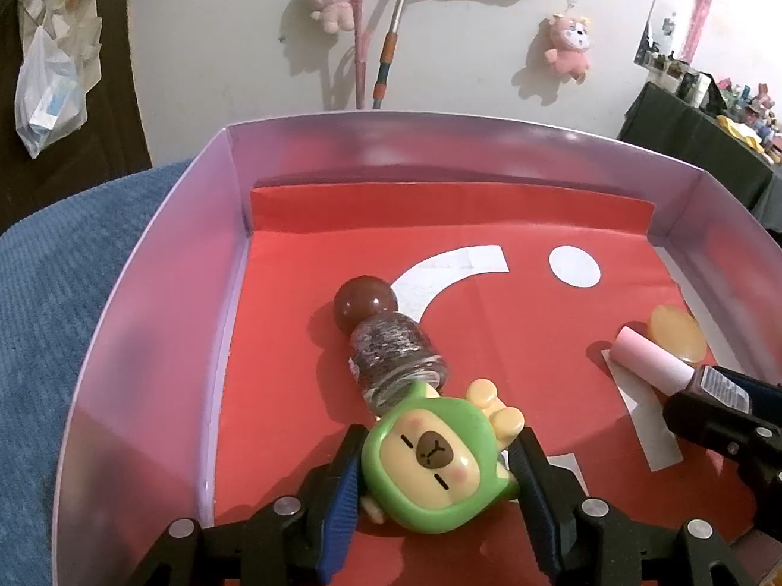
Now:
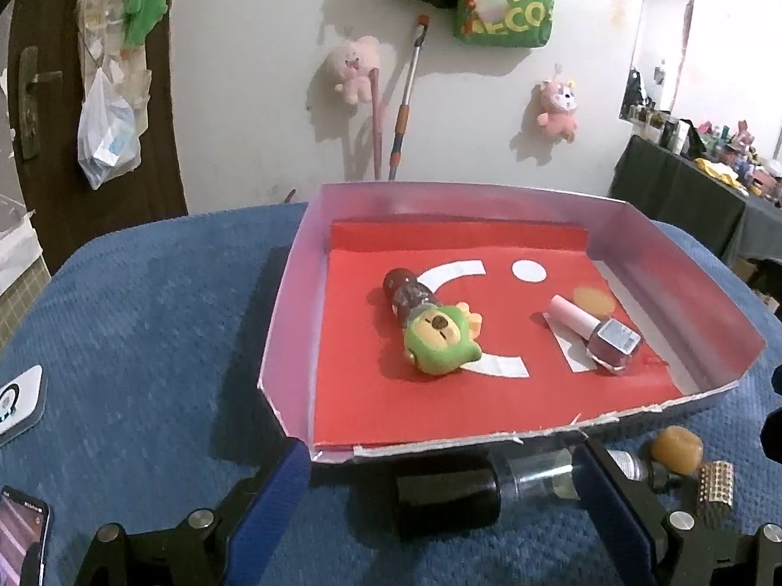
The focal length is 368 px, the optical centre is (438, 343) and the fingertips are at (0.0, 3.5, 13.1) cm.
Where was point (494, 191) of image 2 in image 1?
[519, 134]
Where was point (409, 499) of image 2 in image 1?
out of view
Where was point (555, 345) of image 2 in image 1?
[622, 411]
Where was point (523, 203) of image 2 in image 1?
[560, 156]
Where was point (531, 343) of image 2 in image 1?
[588, 410]
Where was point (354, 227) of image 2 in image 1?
[291, 191]
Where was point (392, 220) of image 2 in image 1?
[358, 179]
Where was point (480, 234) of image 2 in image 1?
[500, 201]
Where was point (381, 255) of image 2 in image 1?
[339, 237]
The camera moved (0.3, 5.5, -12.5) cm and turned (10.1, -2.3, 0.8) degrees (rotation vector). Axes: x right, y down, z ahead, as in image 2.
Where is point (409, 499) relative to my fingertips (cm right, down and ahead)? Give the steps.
In image 1: out of view, so can't triangulate
Depth: about 13.9 cm
Right of the camera: about -1.2 cm
Down from the camera: about 6.3 cm
From the fingertips = (right, down, depth) - fingertips = (-1.2, 6.3, 13.9) - (0.0, 3.5, 13.1) = (-1.2, 2.8, 0.8) cm
Is that point where the fingertips would close? no
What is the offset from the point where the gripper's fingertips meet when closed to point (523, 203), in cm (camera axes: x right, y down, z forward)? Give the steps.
In image 1: (560, 156)
Lens distortion: too large to triangulate
Depth: about 32.3 cm
Right of the camera: about 8.0 cm
Down from the camera: about -13.2 cm
From the fingertips = (right, down, depth) - fingertips = (8.0, -13.2, 32.3) - (0.0, 3.5, 13.1) = (8.0, -16.7, 19.2) cm
Is that point where the fingertips would close? no
